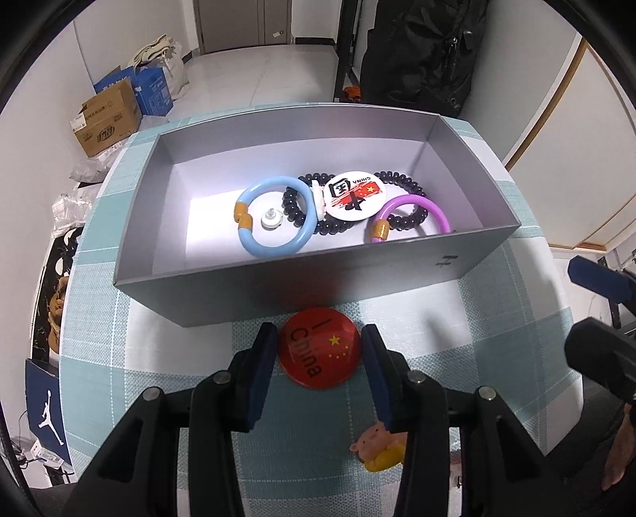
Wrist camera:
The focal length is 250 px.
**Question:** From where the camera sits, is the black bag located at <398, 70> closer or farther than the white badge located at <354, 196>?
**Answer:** farther

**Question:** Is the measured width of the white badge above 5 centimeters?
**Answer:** Nope

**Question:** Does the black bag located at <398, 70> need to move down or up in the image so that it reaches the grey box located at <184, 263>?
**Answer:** down

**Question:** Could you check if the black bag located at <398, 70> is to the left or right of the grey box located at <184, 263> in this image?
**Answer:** right

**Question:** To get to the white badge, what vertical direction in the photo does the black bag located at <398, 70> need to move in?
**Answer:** down

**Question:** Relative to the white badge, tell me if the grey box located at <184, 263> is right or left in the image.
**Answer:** left

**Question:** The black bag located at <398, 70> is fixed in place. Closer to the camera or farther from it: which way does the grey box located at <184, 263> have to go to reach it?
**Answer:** farther

